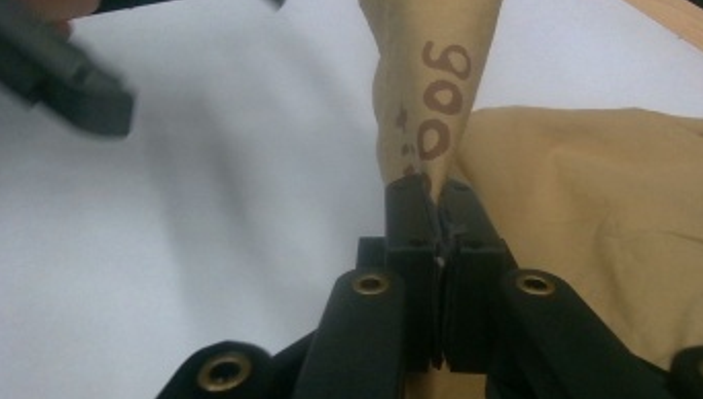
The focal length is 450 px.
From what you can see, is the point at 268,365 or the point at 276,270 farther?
the point at 276,270

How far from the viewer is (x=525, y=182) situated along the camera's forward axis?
0.23 m

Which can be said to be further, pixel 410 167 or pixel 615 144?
pixel 615 144

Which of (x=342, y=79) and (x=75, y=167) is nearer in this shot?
(x=75, y=167)

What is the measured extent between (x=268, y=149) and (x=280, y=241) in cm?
6.3

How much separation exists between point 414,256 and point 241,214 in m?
0.16

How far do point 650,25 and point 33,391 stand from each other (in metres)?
0.44

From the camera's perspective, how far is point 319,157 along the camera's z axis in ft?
0.82

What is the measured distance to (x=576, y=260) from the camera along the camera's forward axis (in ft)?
0.65

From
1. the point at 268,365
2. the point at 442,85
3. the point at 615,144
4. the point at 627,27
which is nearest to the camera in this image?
the point at 268,365

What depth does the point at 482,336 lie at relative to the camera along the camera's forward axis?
7.8 centimetres

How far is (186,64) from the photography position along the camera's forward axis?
30.3 cm

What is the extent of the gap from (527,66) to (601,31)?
0.08 meters

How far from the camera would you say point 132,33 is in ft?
1.07

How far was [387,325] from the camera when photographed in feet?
0.21

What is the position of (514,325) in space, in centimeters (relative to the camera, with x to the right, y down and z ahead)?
(2.4, 1.9, 6.5)

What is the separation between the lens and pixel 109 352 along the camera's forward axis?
18.7 centimetres

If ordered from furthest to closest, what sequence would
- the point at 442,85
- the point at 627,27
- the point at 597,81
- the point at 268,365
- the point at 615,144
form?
the point at 627,27 > the point at 597,81 > the point at 615,144 > the point at 442,85 > the point at 268,365

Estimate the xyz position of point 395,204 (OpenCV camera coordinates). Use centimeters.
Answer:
(0.9, 0.1, 9.4)

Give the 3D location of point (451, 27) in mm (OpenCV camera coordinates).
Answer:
(26, -44, 113)

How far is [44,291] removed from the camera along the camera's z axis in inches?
8.06

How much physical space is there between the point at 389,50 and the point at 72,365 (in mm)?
172

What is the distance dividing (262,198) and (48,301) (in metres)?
0.10
